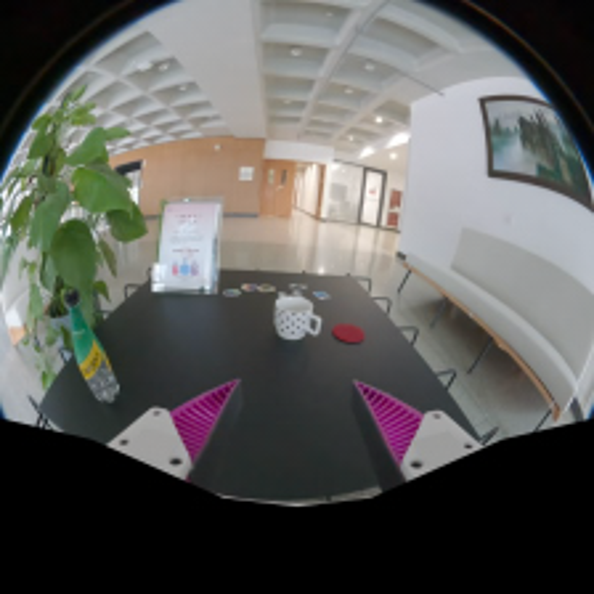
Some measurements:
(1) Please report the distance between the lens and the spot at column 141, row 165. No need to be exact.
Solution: 19 ft
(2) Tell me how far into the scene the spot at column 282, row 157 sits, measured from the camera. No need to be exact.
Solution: 22 ft
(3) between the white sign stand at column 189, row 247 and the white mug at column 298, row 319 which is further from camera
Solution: The white sign stand
